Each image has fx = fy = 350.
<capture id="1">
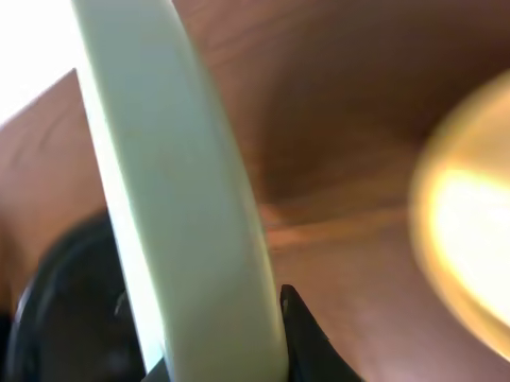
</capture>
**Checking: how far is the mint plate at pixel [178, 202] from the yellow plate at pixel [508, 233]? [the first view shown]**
22.5 cm

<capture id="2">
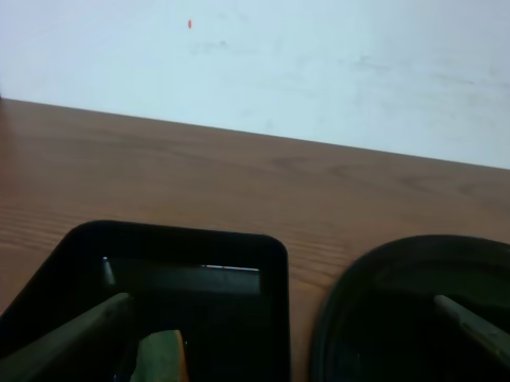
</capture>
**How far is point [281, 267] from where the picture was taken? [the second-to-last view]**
28.8 cm

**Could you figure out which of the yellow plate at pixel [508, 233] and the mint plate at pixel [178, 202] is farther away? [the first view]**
The yellow plate

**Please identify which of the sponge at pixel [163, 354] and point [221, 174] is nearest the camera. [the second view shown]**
The sponge at pixel [163, 354]

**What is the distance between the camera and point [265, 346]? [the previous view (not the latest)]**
6.4 cm

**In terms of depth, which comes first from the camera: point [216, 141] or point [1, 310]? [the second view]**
Point [1, 310]

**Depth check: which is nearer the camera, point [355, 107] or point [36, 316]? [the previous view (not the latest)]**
Point [355, 107]

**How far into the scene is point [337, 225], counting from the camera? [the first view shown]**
27.1 cm

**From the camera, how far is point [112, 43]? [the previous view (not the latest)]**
7.0 cm

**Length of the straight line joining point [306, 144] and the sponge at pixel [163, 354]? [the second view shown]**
44.1 cm

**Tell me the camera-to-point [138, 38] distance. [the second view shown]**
53.1 cm

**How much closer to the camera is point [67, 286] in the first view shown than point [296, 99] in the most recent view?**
14.0 cm

